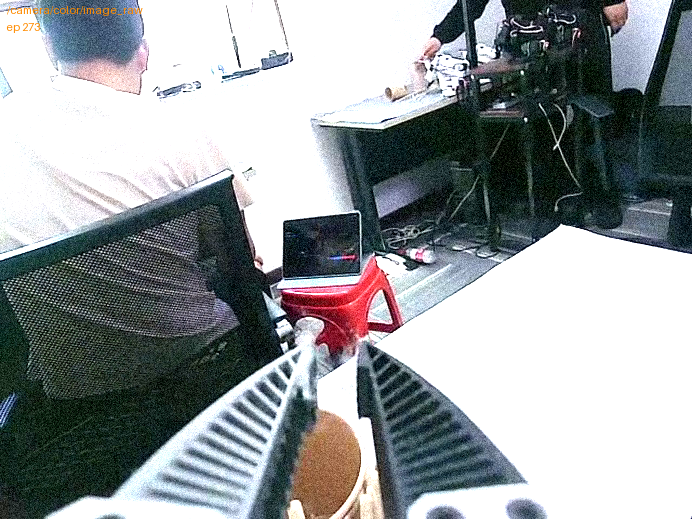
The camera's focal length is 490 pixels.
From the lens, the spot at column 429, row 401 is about 4.0 in away.
